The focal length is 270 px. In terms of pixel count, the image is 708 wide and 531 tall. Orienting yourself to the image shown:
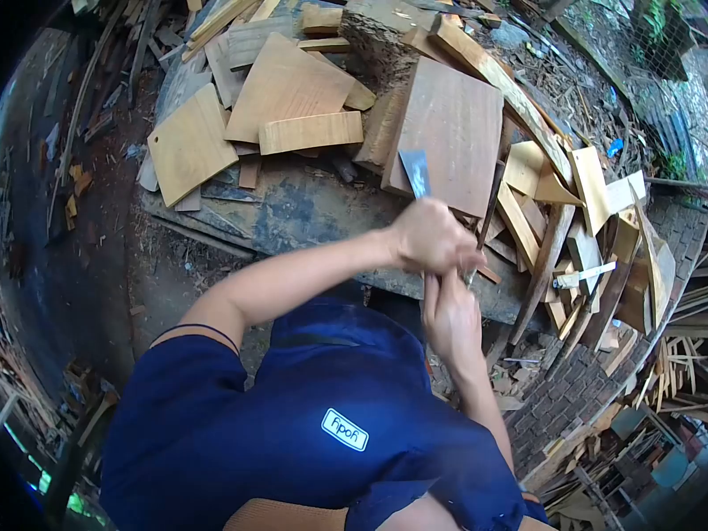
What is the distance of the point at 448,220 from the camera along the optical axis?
0.304 m

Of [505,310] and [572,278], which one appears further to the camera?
[505,310]

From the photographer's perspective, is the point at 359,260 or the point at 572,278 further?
the point at 572,278

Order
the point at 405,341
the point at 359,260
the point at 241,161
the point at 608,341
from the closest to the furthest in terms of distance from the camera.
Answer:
the point at 359,260, the point at 405,341, the point at 241,161, the point at 608,341

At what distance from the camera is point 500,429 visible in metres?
0.282

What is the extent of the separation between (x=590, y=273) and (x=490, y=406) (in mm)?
582

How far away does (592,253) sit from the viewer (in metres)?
0.580

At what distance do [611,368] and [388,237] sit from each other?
4.862 ft

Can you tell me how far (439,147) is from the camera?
0.353m

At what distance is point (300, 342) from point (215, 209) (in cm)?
37.9

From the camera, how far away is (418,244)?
0.310m

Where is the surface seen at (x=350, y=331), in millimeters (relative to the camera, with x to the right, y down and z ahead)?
(-5, 93, 378)

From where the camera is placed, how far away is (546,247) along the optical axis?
568mm

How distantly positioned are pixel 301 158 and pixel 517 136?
0.545 meters

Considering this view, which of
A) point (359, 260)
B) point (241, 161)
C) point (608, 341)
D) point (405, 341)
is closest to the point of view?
point (359, 260)

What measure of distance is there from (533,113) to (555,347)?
6.484ft

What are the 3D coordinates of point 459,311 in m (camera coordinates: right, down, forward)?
(0.123, 0.054, 0.300)

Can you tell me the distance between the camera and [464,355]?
0.950ft

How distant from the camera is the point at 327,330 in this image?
0.378 m

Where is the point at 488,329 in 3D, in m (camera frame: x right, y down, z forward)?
(0.781, 0.381, 1.419)

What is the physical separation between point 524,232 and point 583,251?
0.217 meters

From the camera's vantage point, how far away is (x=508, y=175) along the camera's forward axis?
1.775ft
